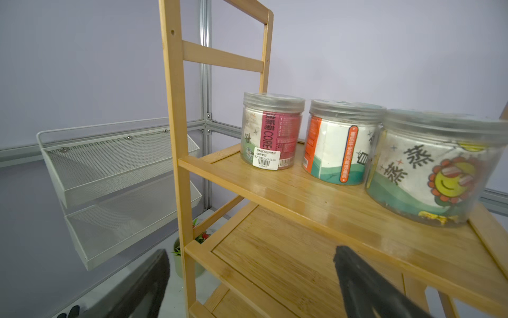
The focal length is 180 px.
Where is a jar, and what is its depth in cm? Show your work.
Location: (272, 111)
Endpoints: (267, 169), (274, 94)
Size in pixels = √((274 − 267)² + (169 − 94)²) = 75 px
Actual size ≈ 8.8 cm
Depth = focal length × actual size / size in pixels = 180 × 8.8 / 75 = 21.1 cm
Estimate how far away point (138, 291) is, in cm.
7.1
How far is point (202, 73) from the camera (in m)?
0.701
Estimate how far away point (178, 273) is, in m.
0.563
